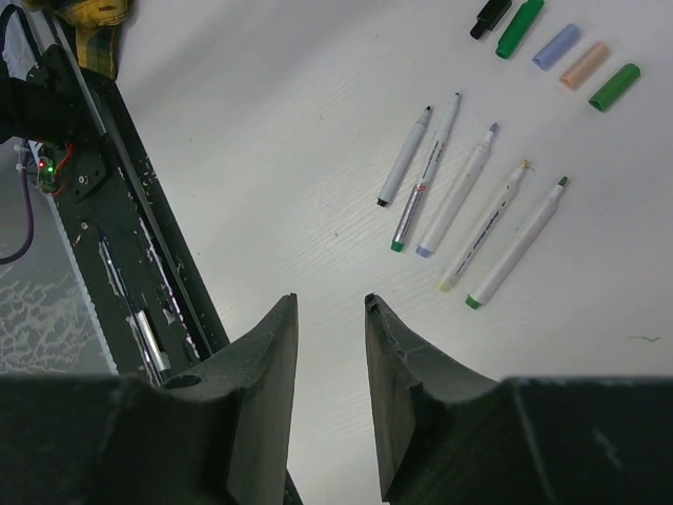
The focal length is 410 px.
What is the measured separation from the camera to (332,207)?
359 millimetres

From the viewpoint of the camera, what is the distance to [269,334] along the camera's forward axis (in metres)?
0.103

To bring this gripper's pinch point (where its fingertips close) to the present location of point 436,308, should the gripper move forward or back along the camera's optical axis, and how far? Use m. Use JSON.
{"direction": "forward", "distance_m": 0.172}

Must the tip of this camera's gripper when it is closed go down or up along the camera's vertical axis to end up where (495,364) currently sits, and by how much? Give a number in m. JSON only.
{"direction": "down", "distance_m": 0.065}

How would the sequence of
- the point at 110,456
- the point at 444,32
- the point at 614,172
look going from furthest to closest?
the point at 444,32, the point at 614,172, the point at 110,456

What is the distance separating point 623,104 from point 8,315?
711 millimetres

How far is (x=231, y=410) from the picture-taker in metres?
0.049

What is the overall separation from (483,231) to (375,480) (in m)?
0.222

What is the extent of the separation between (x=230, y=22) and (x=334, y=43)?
4.79 inches

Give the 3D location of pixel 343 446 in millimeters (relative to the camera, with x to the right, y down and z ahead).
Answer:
(6, 167, 354)

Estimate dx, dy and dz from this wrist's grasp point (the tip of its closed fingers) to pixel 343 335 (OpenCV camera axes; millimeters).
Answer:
(8, 53, 205)

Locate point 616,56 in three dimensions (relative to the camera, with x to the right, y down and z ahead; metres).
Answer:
(0.189, -0.133, 0.274)

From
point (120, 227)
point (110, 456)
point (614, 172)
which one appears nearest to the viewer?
point (110, 456)

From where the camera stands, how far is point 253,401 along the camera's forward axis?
62mm

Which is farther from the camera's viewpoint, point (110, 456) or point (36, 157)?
point (36, 157)

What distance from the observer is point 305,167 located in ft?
1.214

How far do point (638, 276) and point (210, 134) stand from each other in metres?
0.383

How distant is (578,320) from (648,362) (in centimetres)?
4.7

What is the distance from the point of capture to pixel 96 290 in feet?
1.553

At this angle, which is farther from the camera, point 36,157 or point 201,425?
point 36,157

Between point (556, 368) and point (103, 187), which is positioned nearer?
point (556, 368)

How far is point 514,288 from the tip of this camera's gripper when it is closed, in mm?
199

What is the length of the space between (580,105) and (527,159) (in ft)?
0.159

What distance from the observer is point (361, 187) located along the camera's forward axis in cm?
34.8

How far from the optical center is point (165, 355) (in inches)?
17.10

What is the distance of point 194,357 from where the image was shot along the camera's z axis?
0.418m

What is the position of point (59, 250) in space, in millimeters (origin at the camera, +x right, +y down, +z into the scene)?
(-343, -4, 504)
